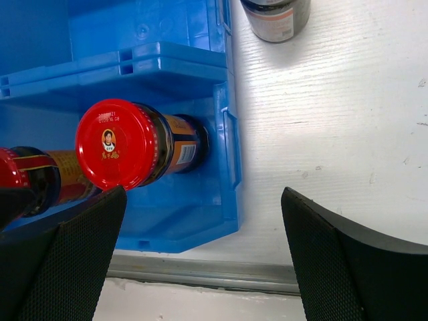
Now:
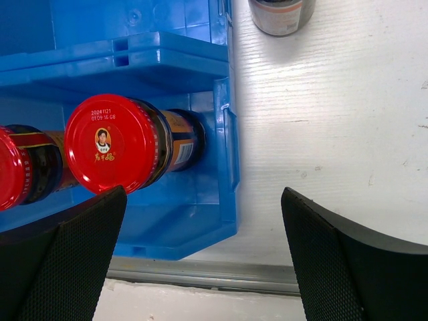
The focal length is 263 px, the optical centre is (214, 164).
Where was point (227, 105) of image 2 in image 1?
[226, 108]
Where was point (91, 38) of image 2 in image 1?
[103, 52]
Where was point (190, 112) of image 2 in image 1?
[195, 117]
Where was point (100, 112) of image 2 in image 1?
[106, 114]
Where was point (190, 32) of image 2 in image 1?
[194, 42]
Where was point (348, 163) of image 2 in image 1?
[348, 162]
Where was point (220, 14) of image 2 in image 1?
[218, 24]
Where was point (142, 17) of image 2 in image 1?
[150, 31]
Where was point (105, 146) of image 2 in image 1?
[111, 145]
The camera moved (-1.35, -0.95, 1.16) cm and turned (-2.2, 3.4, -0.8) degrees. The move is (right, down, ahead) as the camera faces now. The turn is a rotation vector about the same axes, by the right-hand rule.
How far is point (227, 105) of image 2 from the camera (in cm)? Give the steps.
In image 1: (226, 108)
Lens distortion: small
Corrected for the turn = (226, 108) rotated by (2.2, -3.4, 0.8) degrees = (211, 97)
Parallax in x = 211 - 227 = -16 px
Pixels from centre = 211 - 214 = -3 px
Depth = (focal length * move right - pixels from centre * move ahead) / parallax = (263 * (-1.35) - (-3) * 1.16) / (-16) = (-355.05 - (-3.48)) / (-16) = -351.57 / (-16) = 22.0 cm
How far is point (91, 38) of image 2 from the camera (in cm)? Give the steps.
In image 1: (103, 52)
Lens distortion: small
Corrected for the turn = (103, 52) rotated by (2.2, -3.4, 0.8) degrees = (84, 35)
Parallax in x = 84 - 91 = -7 px, too small to triangulate
Estimated depth ~ 30.6 cm
